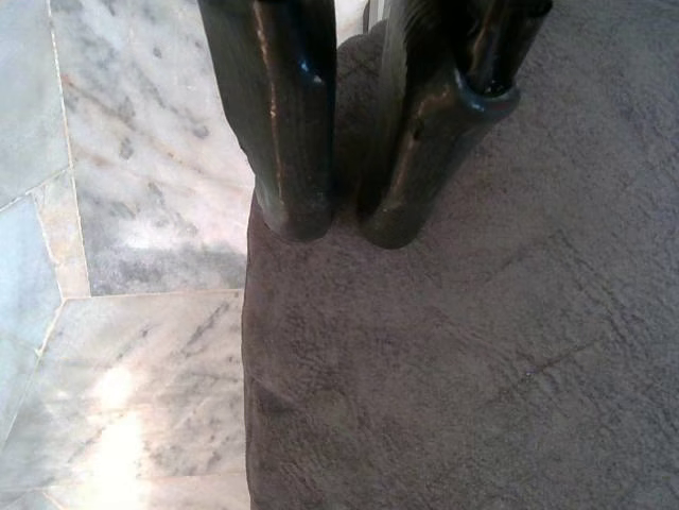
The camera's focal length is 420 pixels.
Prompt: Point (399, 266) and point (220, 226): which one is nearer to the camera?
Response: point (399, 266)

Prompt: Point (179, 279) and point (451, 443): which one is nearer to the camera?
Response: point (451, 443)

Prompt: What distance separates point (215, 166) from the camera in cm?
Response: roughly 61 cm

